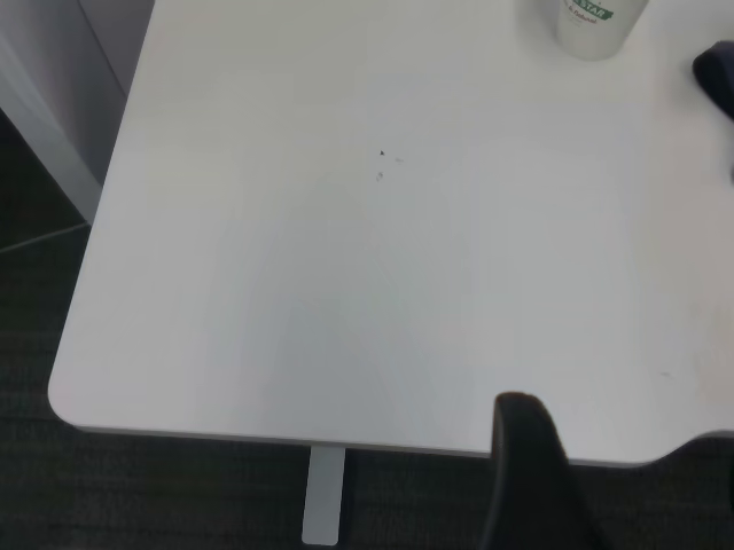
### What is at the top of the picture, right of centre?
a white cup with green lettering

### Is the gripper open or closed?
The gripper looks open, with a gap between its dark fingers.

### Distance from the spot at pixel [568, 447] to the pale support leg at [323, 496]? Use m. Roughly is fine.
0.93 metres

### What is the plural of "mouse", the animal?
The plural of "mouse" is "mice".

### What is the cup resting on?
a white table

